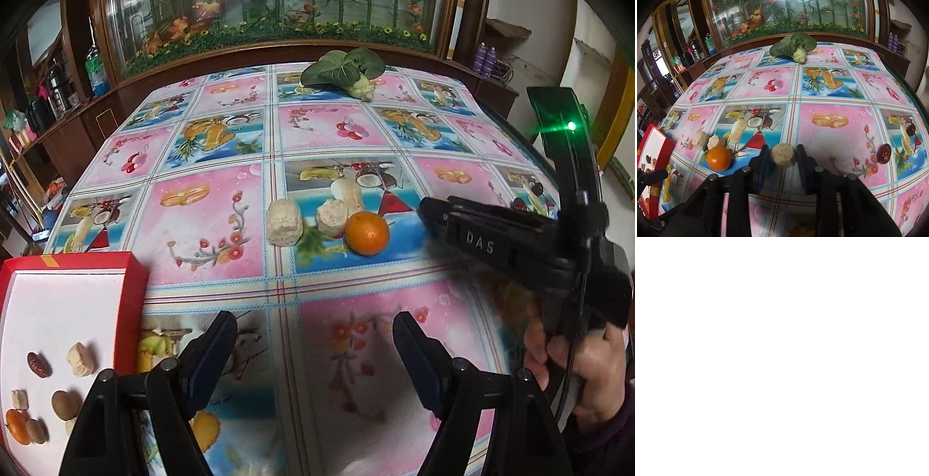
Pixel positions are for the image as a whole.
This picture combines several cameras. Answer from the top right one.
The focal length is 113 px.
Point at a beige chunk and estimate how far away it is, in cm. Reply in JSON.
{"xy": [783, 155], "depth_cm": 11.0}
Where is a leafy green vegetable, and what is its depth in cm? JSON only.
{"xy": [794, 45], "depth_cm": 25.1}
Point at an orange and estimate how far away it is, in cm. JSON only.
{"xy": [719, 158], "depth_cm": 10.8}
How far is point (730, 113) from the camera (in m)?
0.19
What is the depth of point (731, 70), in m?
0.34
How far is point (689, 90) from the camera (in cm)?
31.5
